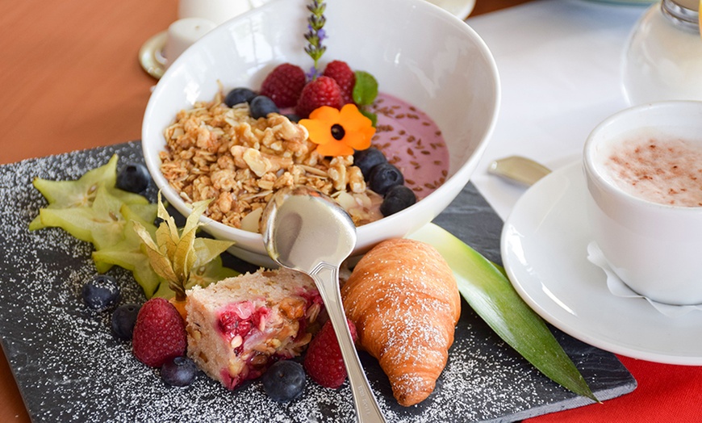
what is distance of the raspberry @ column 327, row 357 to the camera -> 46.1 cm.
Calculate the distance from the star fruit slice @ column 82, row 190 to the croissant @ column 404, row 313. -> Around 19.1 cm, point to point.
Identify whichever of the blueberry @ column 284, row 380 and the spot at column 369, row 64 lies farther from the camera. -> The spot at column 369, row 64, by depth.
